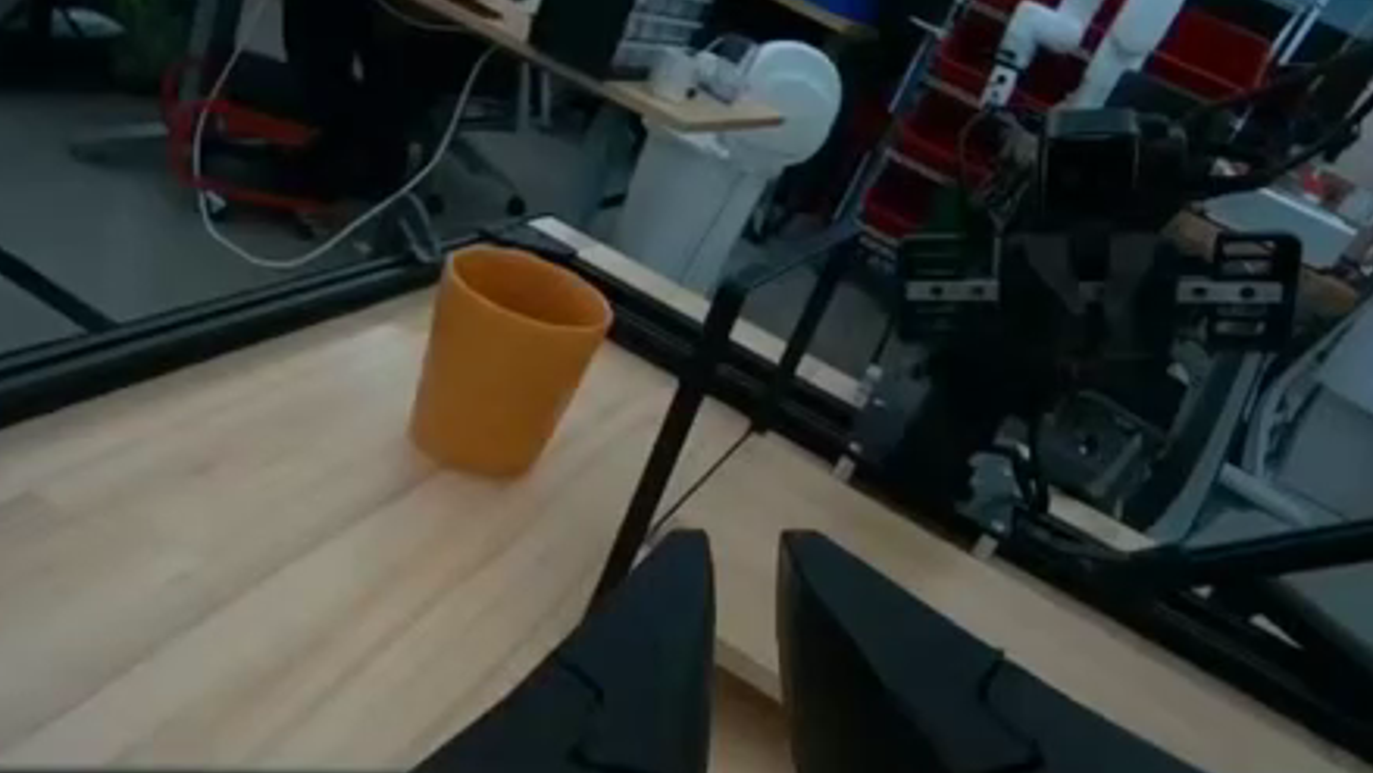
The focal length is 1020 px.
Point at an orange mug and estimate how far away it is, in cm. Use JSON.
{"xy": [483, 352], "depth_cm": 49.4}
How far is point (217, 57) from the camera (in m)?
2.614
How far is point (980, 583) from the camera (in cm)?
60.0
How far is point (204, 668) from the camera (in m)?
0.360
